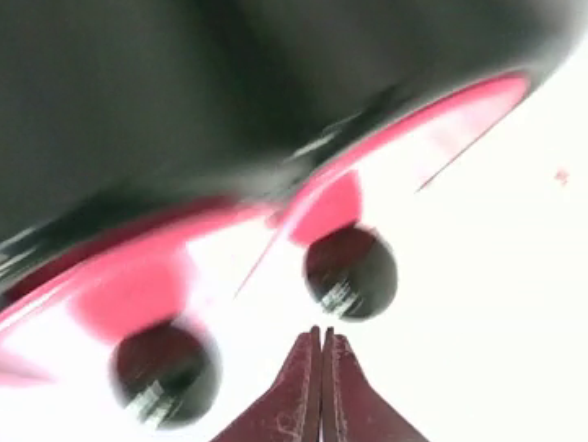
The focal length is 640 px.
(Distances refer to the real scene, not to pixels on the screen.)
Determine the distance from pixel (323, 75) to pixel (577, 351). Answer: approx. 4.3 in
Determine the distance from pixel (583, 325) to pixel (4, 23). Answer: approx. 5.6 in
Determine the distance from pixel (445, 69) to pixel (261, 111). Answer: approx. 1.2 in
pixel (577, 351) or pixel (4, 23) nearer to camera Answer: pixel (4, 23)
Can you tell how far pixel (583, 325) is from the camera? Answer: approx. 6.2 in
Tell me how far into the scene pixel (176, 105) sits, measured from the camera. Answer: approx. 3.7 in
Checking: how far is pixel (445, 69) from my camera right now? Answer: approx. 4.1 in
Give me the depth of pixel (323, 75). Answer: approx. 4.0 in
